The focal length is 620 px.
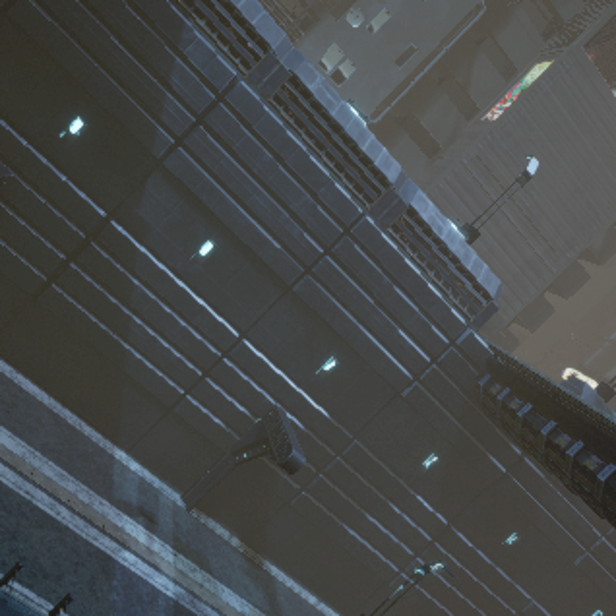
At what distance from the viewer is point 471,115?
36.4 meters

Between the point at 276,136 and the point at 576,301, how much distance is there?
173 feet

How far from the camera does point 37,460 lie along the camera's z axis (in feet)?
55.9

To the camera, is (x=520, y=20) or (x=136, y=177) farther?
(x=520, y=20)

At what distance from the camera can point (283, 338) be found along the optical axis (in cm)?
2205

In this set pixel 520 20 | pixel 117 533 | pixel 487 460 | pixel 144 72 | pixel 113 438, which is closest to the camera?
pixel 117 533

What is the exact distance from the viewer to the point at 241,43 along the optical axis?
19642mm

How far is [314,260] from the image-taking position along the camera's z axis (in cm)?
2137

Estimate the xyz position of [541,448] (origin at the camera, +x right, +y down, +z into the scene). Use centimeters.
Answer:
(719, 437, 1960)

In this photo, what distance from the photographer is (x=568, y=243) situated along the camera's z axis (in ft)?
118

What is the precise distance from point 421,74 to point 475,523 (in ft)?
73.8

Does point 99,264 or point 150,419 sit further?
point 150,419

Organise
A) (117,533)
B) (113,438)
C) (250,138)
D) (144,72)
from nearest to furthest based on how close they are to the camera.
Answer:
(117,533), (144,72), (250,138), (113,438)

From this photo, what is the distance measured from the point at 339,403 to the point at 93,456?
8.94 m

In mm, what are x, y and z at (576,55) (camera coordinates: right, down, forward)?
(13809, -13085, 33192)

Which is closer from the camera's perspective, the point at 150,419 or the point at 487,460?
the point at 150,419

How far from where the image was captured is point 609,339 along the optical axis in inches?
2239

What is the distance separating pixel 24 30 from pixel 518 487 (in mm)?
24167

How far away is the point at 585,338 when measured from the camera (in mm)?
62213

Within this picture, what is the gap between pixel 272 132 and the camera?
19917 mm

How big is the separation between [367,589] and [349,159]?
17.4m

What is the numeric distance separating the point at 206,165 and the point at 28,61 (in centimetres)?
597

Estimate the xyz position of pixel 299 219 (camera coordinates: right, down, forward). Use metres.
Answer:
(-0.35, -2.95, 20.89)
